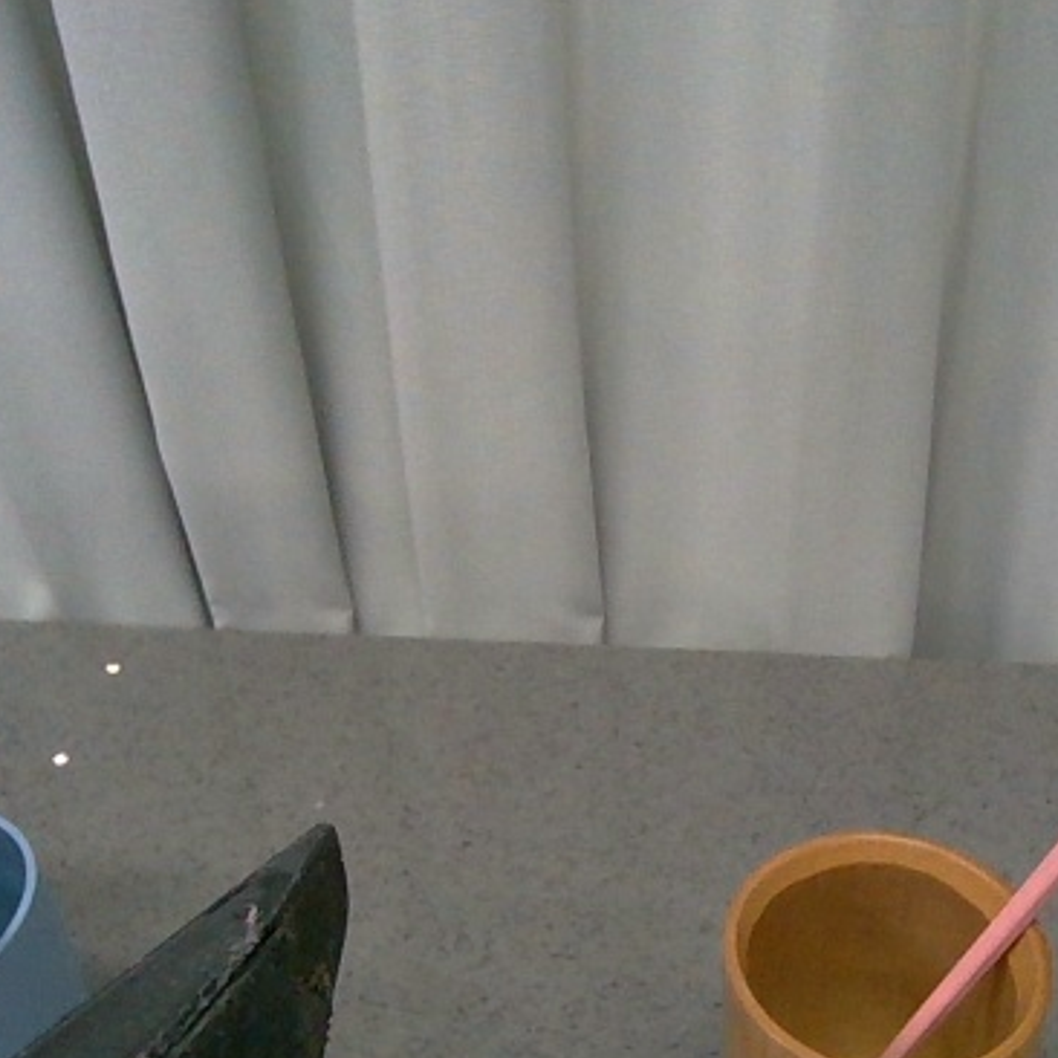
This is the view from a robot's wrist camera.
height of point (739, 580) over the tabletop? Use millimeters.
39
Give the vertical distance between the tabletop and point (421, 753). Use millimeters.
0
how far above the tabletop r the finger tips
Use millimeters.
284
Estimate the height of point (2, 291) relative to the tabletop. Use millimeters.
194
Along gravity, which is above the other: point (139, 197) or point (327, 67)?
point (327, 67)
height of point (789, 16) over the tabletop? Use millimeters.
311
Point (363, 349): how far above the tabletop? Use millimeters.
158
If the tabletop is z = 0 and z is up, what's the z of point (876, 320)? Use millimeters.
184
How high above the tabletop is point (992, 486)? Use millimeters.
81
